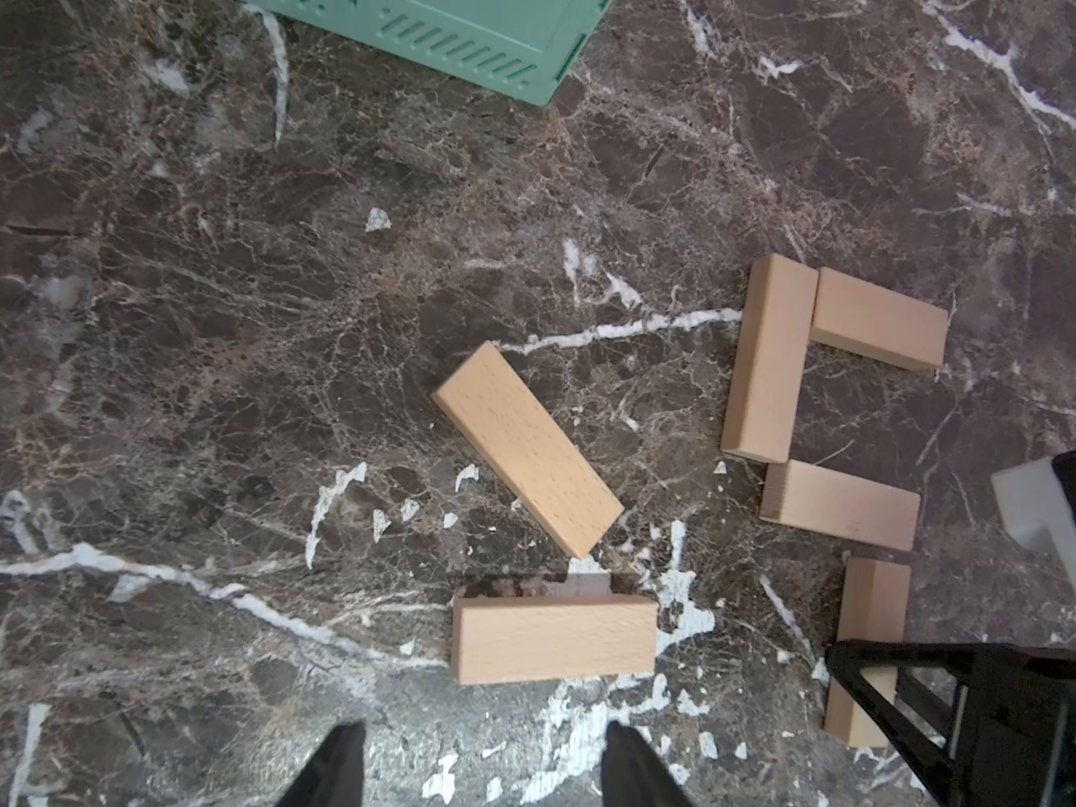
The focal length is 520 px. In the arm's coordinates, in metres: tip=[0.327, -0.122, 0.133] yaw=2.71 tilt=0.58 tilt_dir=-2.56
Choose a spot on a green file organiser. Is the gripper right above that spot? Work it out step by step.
Green file organiser: at (509, 46)
Spot straight below the gripper: (387, 601)
Error right in the picture ≈ 0.039 m
Error up in the picture ≈ 0.197 m
Picture right, in the arm's axes = (cos(yaw), sin(yaw)) = (cos(2.71), sin(2.71)) = (-0.908, 0.418)
Picture up, in the arm's axes = (-sin(yaw), cos(yaw)) = (-0.418, -0.908)
Move = error right · picture right + error up · picture up = 0.039 · (-0.908, 0.418) + 0.197 · (-0.418, -0.908) = (-0.118, -0.163) m
Goal = tip + move = (0.327, -0.122) + (-0.118, -0.163) = (0.209, -0.285) m
Length of the move = √((-0.118)² + (-0.163)²) = 0.201 m
Lined up (within 0.02 m)? 0.201 ≥ 0.02, so no
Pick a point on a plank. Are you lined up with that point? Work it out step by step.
Plank: at (489, 402)
Spot straight below the gripper: (387, 601)
Error right in the picture ≈ 0.037 m
Error up in the picture ≈ 0.074 m
Picture right, in the arm's axes = (cos(yaw), sin(yaw)) = (cos(2.71), sin(2.71)) = (-0.908, 0.418)
Picture up, in the arm's axes = (-sin(yaw), cos(yaw)) = (-0.418, -0.908)
Move = error right · picture right + error up · picture up = 0.037 · (-0.908, 0.418) + 0.074 · (-0.418, -0.908) = (-0.065, -0.052) m
Goal = tip + move = (0.327, -0.122) + (-0.065, -0.052) = (0.262, -0.174) m
Length of the move = √((-0.065)² + (-0.052)²) = 0.083 m
Lined up (within 0.02 m)? 0.083 ≥ 0.02, so no
